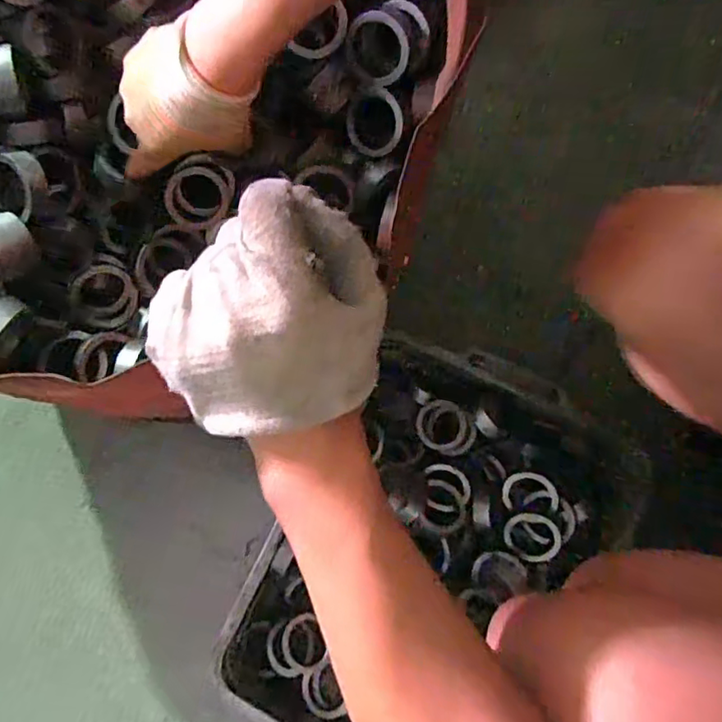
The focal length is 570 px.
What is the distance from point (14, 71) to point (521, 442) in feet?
1.868

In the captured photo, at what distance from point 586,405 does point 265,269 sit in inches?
19.48

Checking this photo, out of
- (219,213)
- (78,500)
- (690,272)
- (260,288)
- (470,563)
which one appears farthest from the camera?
(78,500)

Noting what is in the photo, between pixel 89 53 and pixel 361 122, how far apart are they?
0.221 metres

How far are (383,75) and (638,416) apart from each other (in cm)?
41.9

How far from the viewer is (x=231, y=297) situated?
0.211 m

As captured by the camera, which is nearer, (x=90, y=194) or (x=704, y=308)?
(x=704, y=308)

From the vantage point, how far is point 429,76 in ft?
1.337

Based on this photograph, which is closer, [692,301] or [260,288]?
[260,288]

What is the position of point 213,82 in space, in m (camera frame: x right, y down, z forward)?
(-0.087, -0.164, 0.310)

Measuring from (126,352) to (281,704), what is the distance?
381 millimetres

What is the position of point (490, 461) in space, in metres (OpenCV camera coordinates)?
(0.131, 0.100, 0.633)

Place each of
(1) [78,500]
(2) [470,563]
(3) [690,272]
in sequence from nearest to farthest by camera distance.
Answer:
(3) [690,272] < (2) [470,563] < (1) [78,500]

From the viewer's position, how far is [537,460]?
635mm

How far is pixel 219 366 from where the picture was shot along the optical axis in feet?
0.721

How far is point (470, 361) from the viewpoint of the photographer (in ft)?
2.066

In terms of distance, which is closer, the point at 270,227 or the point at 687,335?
the point at 270,227

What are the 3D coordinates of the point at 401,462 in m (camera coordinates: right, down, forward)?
(0.038, 0.103, 0.626)

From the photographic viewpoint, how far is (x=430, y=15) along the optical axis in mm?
389

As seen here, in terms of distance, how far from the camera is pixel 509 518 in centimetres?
63.0

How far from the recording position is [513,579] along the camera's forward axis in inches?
24.15

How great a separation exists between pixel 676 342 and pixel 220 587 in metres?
0.590

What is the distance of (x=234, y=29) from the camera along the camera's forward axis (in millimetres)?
286
